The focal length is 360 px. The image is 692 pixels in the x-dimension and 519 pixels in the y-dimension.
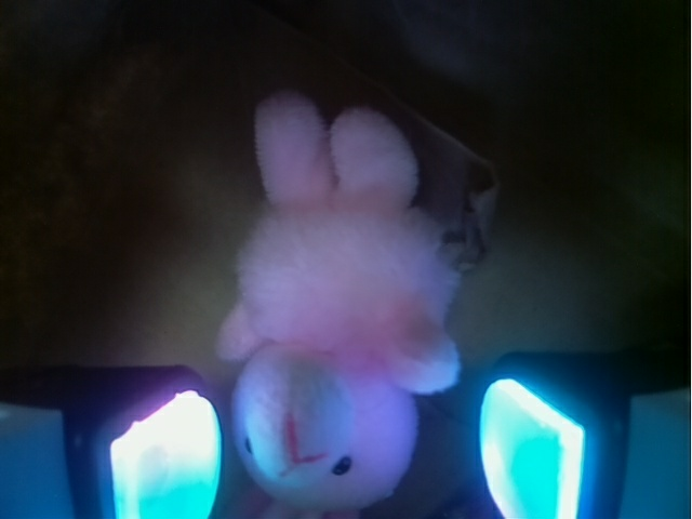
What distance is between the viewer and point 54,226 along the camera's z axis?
3.81 inches

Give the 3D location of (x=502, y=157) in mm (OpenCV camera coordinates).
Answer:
(42, -26, 85)

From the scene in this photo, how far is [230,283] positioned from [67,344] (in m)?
0.054

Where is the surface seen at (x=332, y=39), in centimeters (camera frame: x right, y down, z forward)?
(0.1, -5.6, 8.6)

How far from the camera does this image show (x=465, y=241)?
0.085 m

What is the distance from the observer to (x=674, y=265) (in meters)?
0.080

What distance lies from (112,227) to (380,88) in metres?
0.081

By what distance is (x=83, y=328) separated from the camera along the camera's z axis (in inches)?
3.95

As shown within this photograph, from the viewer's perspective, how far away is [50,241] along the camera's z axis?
0.098 m

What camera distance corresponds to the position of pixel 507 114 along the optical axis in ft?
0.271

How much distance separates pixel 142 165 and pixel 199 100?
0.024 meters

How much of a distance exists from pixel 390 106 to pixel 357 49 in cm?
1.6

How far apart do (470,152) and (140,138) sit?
8.6 cm

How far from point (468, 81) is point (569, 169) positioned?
0.032m

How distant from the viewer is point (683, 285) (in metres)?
0.080

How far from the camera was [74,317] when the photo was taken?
100 mm

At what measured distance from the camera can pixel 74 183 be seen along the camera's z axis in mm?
94

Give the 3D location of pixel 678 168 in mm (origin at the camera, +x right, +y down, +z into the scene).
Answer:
(86, -24, 78)
